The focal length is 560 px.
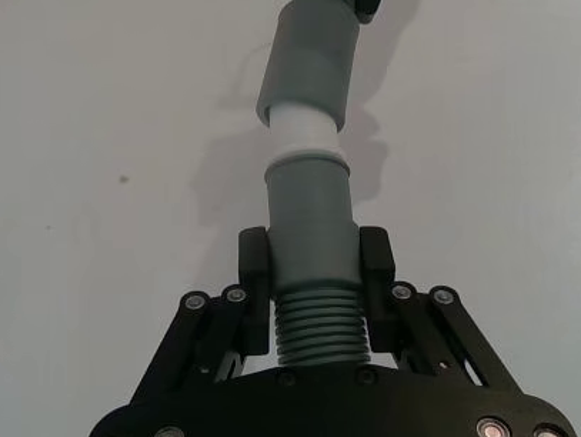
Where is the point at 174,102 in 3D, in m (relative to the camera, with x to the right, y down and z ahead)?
(-0.068, -0.069, 0.328)

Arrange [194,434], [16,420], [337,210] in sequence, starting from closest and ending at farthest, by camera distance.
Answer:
[194,434] → [337,210] → [16,420]

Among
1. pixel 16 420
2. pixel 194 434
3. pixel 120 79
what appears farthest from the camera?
pixel 120 79

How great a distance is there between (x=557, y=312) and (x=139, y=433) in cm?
20.3

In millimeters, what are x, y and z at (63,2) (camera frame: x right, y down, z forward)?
(-163, -155, 393)

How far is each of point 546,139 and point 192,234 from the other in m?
0.189

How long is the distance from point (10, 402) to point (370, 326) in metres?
0.180

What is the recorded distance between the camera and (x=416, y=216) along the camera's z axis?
0.272 metres

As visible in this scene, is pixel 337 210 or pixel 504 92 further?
pixel 504 92

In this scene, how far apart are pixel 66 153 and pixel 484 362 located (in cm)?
26.4

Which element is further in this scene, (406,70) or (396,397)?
(406,70)

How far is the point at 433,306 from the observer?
13.9 centimetres

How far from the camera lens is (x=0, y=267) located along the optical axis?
0.279 m

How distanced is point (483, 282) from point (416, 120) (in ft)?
0.320

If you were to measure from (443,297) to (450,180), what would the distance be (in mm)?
152

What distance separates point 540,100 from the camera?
30.3cm

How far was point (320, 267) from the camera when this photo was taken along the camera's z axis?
143mm

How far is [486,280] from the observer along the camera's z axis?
25.3cm

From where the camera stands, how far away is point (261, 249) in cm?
14.9

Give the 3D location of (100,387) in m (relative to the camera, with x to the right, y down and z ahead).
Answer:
(-0.080, 0.071, 0.242)

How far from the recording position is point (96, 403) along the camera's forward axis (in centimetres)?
23.8

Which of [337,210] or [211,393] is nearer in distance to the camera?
[211,393]

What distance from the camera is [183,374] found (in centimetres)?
12.0
